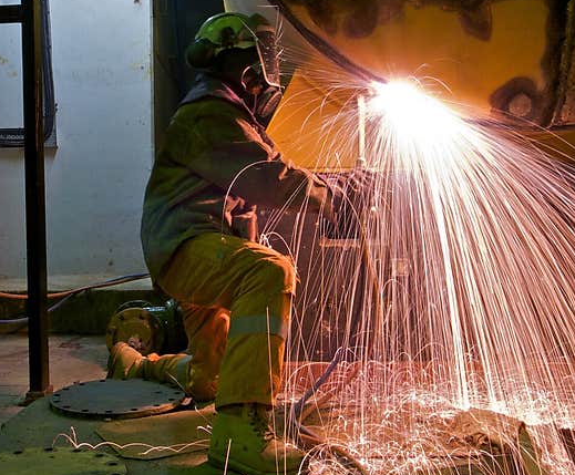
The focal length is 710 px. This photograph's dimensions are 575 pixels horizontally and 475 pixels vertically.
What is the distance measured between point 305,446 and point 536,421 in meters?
1.04

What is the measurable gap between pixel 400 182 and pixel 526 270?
2.89 ft

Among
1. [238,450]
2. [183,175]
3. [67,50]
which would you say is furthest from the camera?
[67,50]

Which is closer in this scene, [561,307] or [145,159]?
[561,307]

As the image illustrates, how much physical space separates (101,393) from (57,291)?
9.72 ft

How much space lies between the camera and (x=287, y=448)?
2.42 m

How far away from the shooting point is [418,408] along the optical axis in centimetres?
307

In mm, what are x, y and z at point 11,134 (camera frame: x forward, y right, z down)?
(6736, -2676, -999)

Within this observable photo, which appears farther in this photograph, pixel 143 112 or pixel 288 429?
pixel 143 112

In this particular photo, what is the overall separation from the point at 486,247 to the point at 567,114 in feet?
3.19

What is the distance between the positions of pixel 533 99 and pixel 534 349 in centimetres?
146

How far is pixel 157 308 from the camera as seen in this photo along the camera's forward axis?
14.7ft

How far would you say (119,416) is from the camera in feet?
9.82

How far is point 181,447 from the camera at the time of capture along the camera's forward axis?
2.63 metres

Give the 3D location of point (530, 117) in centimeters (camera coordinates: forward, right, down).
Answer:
(304, 103, -51)

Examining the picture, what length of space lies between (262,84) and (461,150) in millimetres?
1248

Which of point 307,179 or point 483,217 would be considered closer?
point 307,179

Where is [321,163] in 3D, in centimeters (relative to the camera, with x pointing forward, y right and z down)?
(395, 19, -41)

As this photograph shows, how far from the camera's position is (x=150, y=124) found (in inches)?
271

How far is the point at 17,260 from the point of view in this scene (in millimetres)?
6895

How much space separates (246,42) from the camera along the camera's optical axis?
9.22ft

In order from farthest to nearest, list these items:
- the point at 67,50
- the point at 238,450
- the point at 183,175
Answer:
1. the point at 67,50
2. the point at 183,175
3. the point at 238,450

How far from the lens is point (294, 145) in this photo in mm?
3881
